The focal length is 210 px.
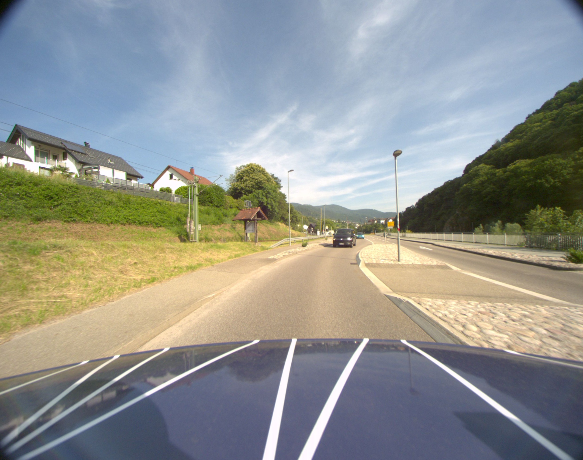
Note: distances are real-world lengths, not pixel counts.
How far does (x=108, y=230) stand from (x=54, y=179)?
808 centimetres

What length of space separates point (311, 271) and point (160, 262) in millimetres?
5772

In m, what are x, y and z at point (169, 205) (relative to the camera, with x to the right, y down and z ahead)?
(-17.07, -3.39, 30.07)

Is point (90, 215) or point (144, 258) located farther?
point (90, 215)

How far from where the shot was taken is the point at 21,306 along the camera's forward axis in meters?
3.81

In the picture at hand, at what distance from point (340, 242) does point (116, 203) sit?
2433 centimetres

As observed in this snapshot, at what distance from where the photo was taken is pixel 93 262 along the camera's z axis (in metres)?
6.04

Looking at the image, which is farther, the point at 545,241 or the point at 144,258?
the point at 545,241

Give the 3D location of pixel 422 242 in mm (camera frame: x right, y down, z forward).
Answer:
(19202, 1824, 30777)

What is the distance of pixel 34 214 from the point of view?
1620 centimetres

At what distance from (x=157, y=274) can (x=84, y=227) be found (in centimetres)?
1771

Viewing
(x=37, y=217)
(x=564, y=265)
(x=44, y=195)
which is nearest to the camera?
(x=564, y=265)

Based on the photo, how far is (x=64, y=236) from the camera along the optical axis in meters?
16.3

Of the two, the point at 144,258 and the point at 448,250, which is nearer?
the point at 144,258

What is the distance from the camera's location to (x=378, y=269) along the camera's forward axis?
9.03 m

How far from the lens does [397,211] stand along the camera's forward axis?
9726mm

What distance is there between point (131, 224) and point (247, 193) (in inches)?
1333

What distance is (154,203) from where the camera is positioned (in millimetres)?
28433

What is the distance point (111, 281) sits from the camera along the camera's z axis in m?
5.63

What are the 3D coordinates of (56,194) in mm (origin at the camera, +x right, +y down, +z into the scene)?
(-19907, -2982, 18436)

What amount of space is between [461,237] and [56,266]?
33.7m

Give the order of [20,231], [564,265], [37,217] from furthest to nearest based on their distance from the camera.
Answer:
[37,217] > [20,231] > [564,265]

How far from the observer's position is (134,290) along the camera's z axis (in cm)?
530
